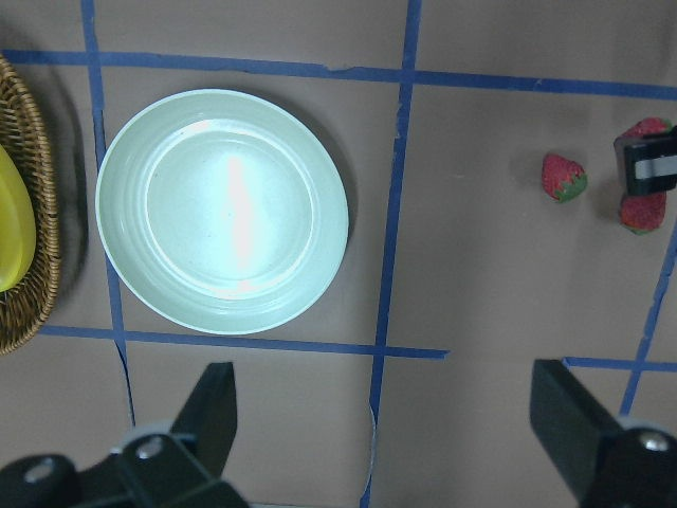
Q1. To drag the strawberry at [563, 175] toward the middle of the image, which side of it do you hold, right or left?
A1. left

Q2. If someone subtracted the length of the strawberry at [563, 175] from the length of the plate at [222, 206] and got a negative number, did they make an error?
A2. yes

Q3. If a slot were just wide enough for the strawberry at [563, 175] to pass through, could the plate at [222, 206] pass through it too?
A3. no

